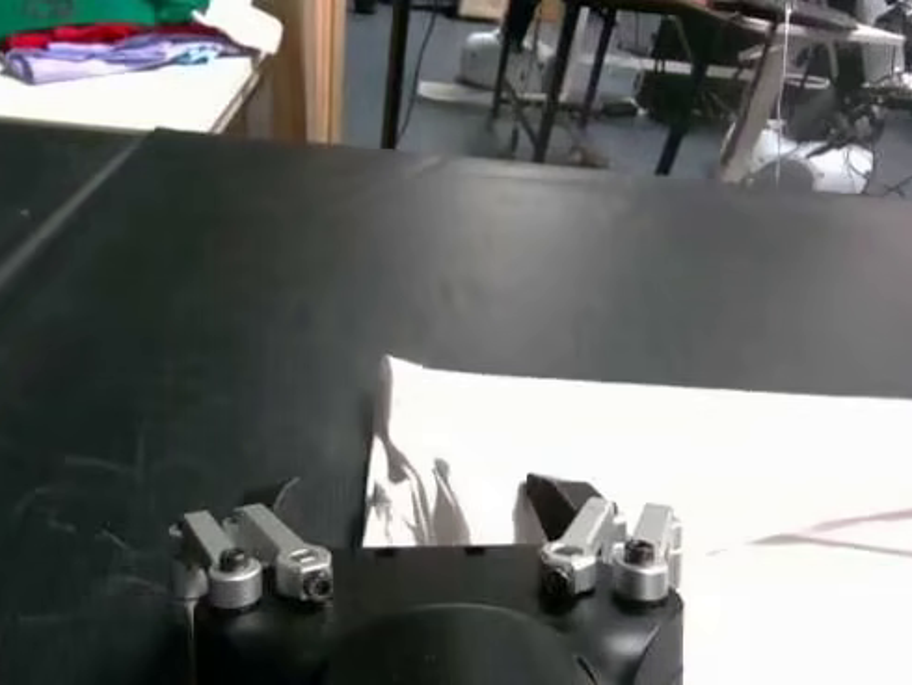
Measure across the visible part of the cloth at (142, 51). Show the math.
True size ≈ 23.8 cm
Endpoints: (6, 69), (225, 41)
Apparent size = sqrt((225 - 6)^2 + (69 - 41)^2) = 221 px
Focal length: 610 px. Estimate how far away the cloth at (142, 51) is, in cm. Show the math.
Depth = focal length * true size / apparent size = 610 * 23.8 / 221 = 65.7 cm
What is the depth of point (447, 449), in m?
0.272
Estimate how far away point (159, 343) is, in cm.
30.5
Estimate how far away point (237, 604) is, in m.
0.152
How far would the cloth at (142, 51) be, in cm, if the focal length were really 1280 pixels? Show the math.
Depth = focal length * true size / apparent size = 1280 * 23.8 / 221 = 137.8 cm
